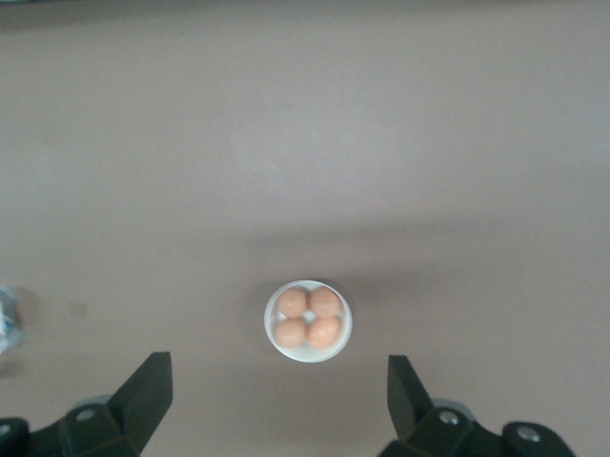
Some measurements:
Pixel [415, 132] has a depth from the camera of 0.52 meters.
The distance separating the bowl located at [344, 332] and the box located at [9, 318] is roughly 0.52 meters.
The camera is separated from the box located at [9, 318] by 0.57 meters.
